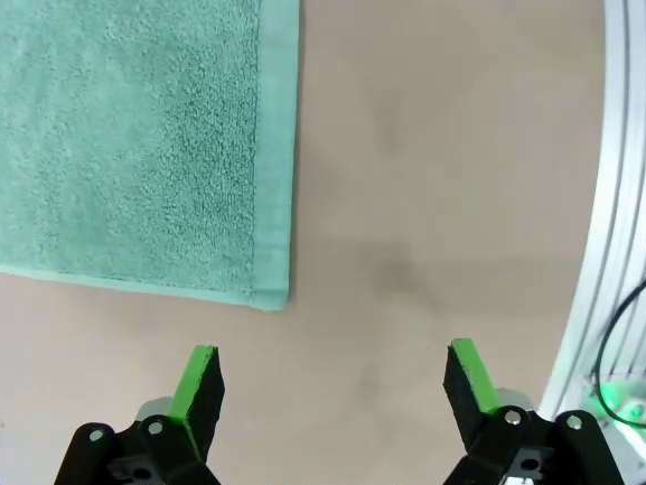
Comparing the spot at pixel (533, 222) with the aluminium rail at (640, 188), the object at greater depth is the aluminium rail at (640, 188).
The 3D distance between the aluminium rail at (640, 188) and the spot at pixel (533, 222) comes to 0.229m.
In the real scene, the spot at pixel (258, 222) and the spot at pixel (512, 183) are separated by 0.133m, point to point.
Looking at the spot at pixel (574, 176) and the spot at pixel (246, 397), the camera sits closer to the spot at pixel (574, 176).
